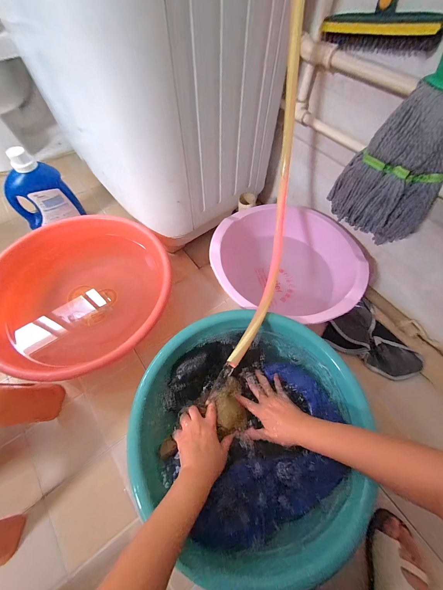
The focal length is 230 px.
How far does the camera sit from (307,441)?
0.411 m

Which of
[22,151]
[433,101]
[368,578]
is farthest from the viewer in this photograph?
[22,151]

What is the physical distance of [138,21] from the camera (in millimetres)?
353

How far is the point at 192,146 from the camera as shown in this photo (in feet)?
1.661

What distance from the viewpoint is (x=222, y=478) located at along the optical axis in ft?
1.304

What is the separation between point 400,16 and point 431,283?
21.62 inches

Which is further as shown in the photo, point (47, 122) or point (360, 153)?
point (47, 122)

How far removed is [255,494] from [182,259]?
650 mm

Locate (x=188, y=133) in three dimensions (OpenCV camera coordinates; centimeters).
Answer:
(-6.9, -33.7, 47.8)

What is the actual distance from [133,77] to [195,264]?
48.5 cm

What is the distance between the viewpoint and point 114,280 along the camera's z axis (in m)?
0.749

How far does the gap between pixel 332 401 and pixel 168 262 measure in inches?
19.50

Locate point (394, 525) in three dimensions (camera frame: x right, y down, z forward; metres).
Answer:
(0.357, 0.478, 0.476)

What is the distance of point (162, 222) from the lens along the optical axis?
64.4 cm

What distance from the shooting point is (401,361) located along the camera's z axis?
0.646 meters

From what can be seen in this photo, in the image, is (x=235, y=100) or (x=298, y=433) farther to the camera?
(x=235, y=100)

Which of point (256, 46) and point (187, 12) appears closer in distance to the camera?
point (187, 12)

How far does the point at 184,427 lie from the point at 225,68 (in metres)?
0.690

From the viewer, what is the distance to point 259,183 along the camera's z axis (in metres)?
0.763

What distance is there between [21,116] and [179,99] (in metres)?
0.995

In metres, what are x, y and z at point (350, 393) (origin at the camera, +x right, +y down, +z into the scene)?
(0.249, 0.191, 0.445)

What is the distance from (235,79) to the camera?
46.2 centimetres

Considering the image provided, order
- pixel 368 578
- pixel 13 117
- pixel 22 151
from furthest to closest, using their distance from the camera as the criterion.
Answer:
1. pixel 13 117
2. pixel 22 151
3. pixel 368 578
